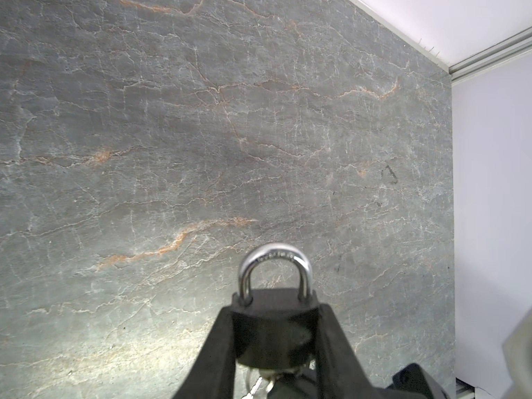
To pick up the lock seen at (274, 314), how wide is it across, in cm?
3.1 cm.
